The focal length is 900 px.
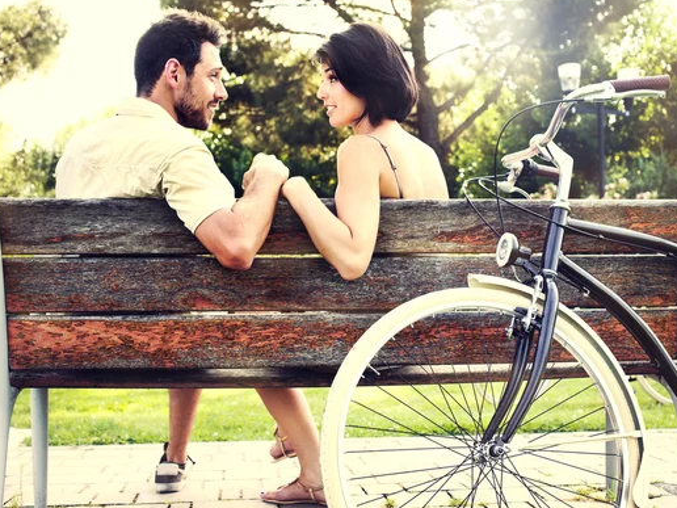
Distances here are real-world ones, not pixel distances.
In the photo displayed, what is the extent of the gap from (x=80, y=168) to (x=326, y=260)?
3.38 feet

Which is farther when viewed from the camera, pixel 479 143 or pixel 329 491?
pixel 479 143

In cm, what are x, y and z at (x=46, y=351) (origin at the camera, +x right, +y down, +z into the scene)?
(-80, 27, 247)

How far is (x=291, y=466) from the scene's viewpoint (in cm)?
420

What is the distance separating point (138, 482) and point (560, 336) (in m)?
2.18

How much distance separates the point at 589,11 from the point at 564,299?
16.5 m

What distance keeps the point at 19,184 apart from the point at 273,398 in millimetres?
25659

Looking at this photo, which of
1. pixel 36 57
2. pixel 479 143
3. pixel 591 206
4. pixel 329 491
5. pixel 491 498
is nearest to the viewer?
pixel 329 491

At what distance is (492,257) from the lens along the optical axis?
100 inches

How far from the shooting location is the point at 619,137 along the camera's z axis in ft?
90.2

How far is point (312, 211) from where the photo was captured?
246 centimetres

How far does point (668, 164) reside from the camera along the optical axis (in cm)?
2332

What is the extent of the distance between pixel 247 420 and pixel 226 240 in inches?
164

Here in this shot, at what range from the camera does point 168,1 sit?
16958 mm

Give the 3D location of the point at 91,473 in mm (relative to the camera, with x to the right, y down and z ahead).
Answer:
(-1112, 985, 4042)

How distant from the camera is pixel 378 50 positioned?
3096 millimetres

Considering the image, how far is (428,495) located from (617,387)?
1.40 m

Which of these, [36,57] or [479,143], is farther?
[479,143]

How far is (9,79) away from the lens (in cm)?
1942

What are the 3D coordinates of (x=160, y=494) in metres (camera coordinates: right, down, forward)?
(-0.70, 0.95, 3.54)

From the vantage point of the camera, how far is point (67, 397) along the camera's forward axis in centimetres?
872

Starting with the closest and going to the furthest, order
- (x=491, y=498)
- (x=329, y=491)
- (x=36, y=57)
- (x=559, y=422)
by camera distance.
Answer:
(x=329, y=491) < (x=491, y=498) < (x=559, y=422) < (x=36, y=57)

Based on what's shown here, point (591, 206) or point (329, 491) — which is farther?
point (591, 206)
